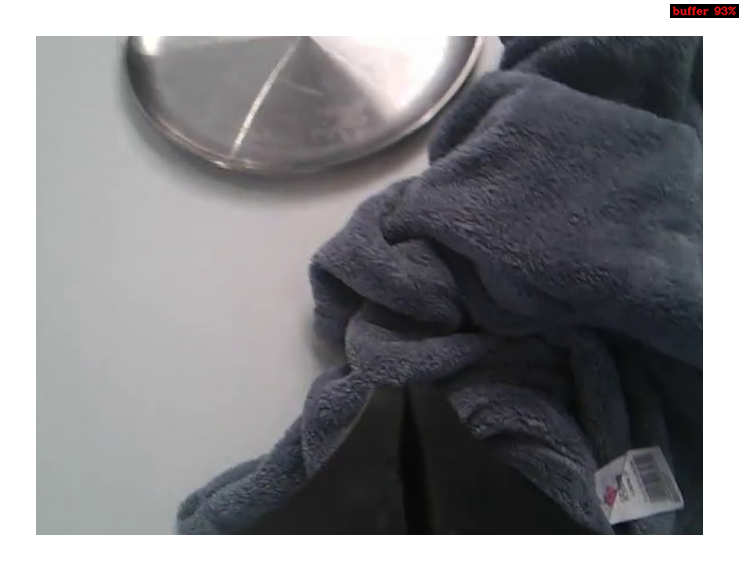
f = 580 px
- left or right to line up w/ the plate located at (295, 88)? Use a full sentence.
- Relative to my fingers, the plate located at (295, 88) is on my left.
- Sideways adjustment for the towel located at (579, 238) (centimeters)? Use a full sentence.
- The left/right gap between the gripper fingers and the towel located at (579, 238) measures 8.2 cm right.
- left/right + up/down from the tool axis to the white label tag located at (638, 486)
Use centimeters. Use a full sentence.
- Aiming the tool tip at the white label tag located at (638, 486) without moving forward requires 11.4 cm right and 11.6 cm down.
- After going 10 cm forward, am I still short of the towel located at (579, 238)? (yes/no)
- Yes
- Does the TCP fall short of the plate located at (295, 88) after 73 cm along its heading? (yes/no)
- No
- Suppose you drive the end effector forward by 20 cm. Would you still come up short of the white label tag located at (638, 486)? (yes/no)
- No
